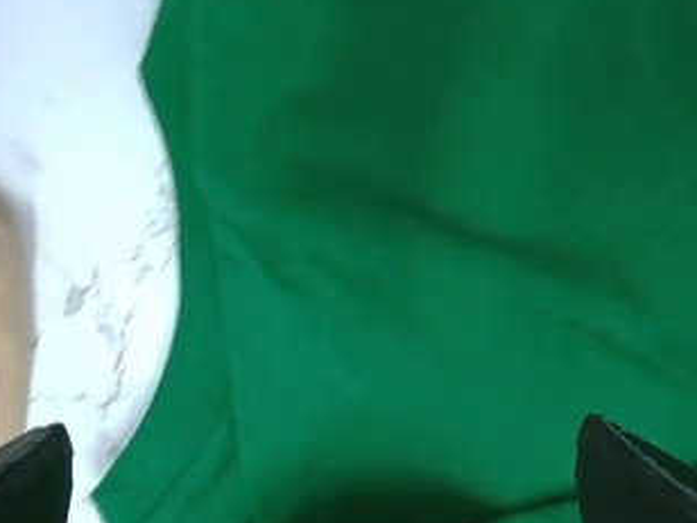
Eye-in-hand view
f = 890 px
**Question:** How much distance lies between the surface at column 327, row 336 and the surface at column 324, row 209, point to point?
**Answer:** 3.3 centimeters.

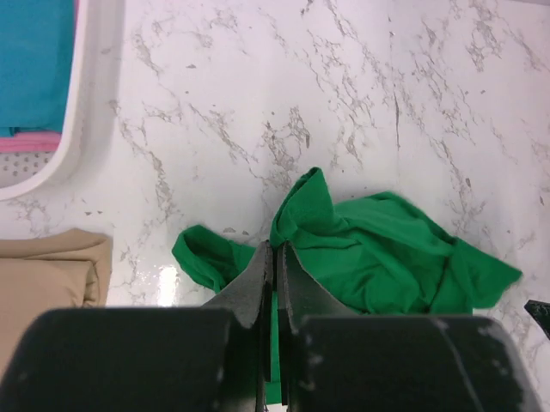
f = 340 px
**Question:** How much distance lies between the surface at column 515, row 142 and the surface at column 135, row 17, point to point?
**Answer:** 58.9 centimeters.

